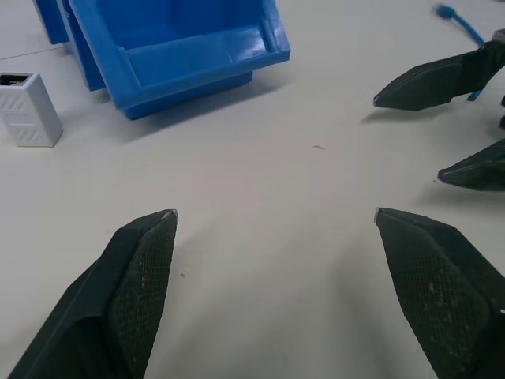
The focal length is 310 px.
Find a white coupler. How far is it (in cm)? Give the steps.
Location: (29, 109)
Opposite edges: (31, 73), (31, 147)
Apparent size = 147 − 73 = 74 px
Real size ≈ 3.9 cm
Depth = focal length × real size ÷ apparent size = 310 × 3.9 ÷ 74 = 16.3 cm
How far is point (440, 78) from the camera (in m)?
0.189
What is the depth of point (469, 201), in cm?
15.8
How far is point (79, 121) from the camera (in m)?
0.187
